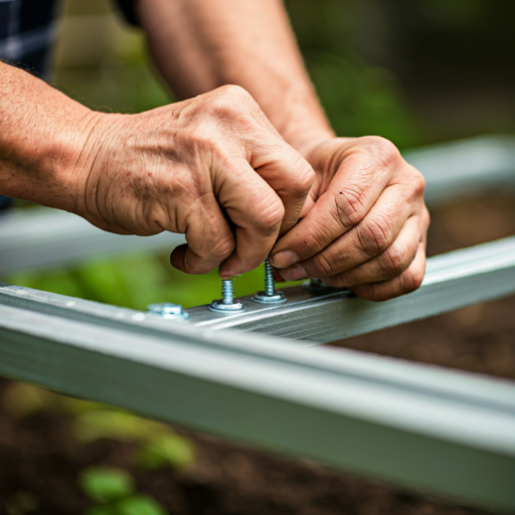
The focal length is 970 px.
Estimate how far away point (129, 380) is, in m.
0.38
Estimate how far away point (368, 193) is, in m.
0.52
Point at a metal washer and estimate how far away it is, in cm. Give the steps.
Pixel: (225, 307)
Edge pixels: (208, 306), (242, 307)
Apparent size = sqrt((242 - 208)**2 + (307 - 306)**2) = 34 px
Physical size ~ 1.7 cm
Depth = focal length * physical size / apparent size = 970 * 1.7 / 34 = 48.5 cm
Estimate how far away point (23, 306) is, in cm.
43.5
